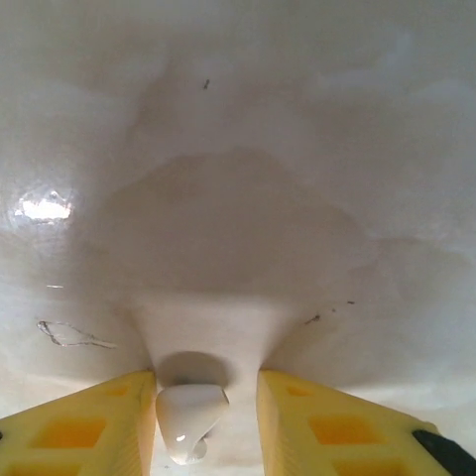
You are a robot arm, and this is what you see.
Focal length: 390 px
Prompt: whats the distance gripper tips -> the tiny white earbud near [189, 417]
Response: 0.8 cm

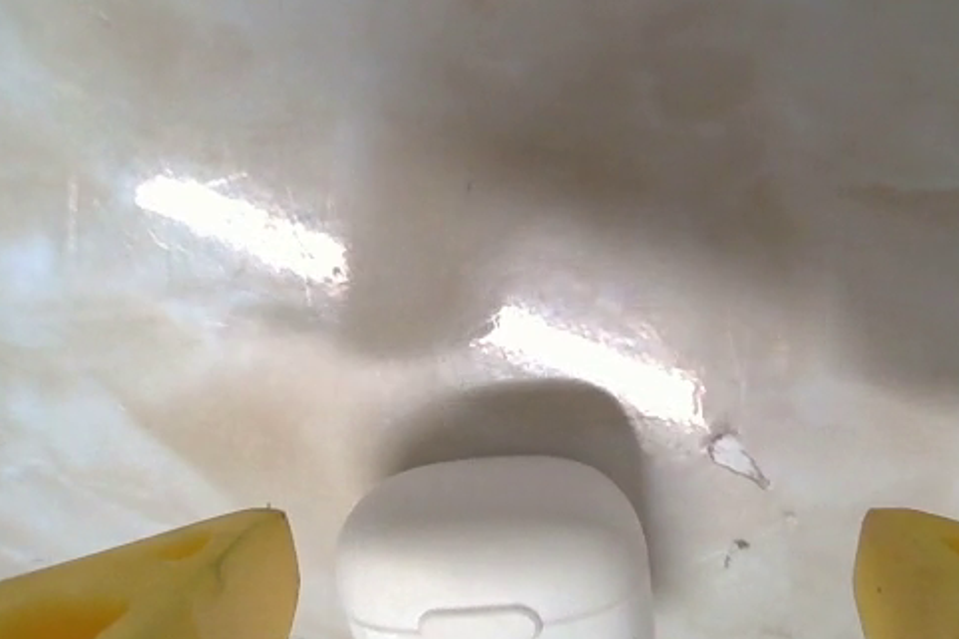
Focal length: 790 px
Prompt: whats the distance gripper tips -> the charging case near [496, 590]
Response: 1.7 cm

